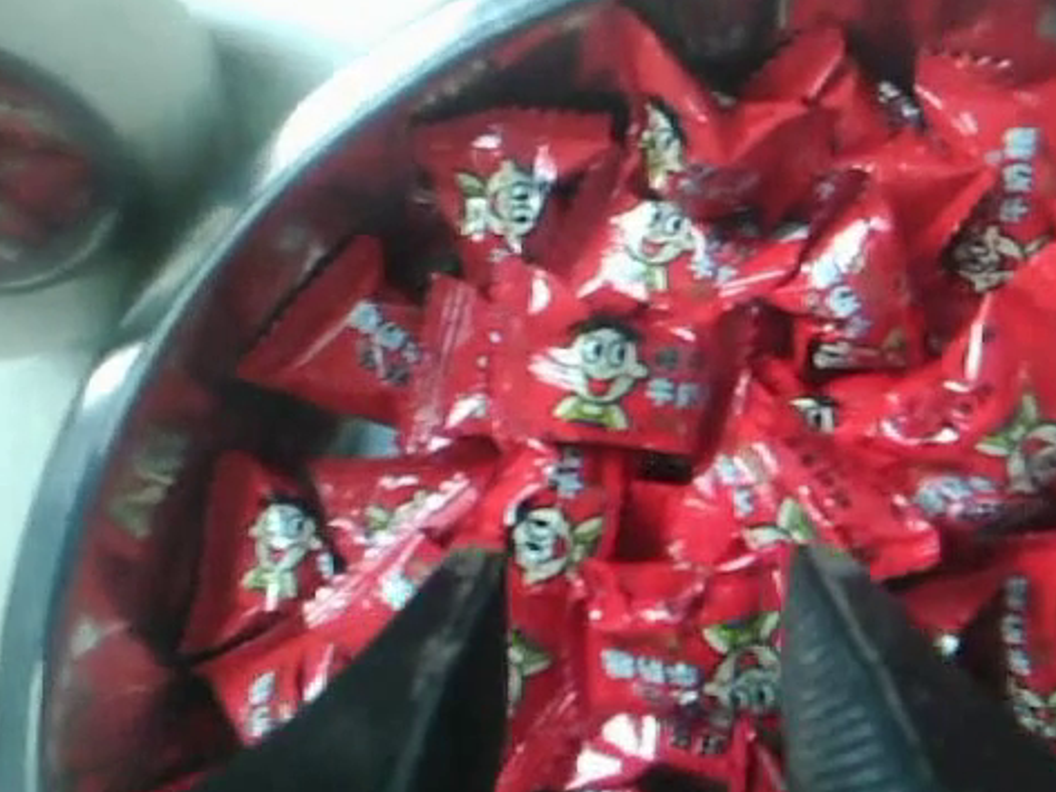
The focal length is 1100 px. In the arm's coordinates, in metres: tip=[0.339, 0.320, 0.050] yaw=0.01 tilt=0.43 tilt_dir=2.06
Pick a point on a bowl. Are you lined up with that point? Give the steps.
Bowl: pixel (90, 696)
Going straight down, the gripper lands at: (694, 562)
Gap right in the image ≈ -0.088 m
Gap up in the image ≈ -0.023 m
Image right, in the arm's axes = (cos(yaw), sin(yaw)) = (cos(0.01), sin(0.01)) = (1.000, 0.010)
Image up, in the arm's axes = (-sin(yaw), cos(yaw)) = (-0.010, 1.000)
Move = gap right × image right + gap up × image up = -0.088 × (1.000, 0.010) + (-0.023) × (-0.010, 1.000) = (-0.088, -0.024) m
Target = tip + move = (0.339, 0.320) + (-0.088, -0.024) = (0.251, 0.296) m
Length of the move = √((-0.088)² + (-0.024)²) = 0.091 m
Lined up (within 0.02 m)? 0.091 ≥ 0.02, so no
